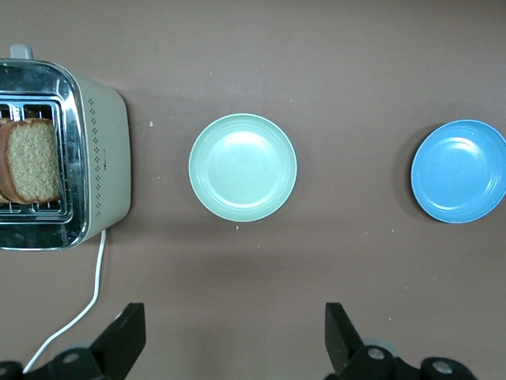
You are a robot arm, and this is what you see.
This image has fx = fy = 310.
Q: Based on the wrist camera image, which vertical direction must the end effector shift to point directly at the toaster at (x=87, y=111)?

up

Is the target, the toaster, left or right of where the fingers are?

left

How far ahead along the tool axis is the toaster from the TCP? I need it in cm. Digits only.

26.0

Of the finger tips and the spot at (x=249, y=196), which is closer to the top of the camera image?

the spot at (x=249, y=196)

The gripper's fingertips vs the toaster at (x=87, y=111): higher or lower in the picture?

lower

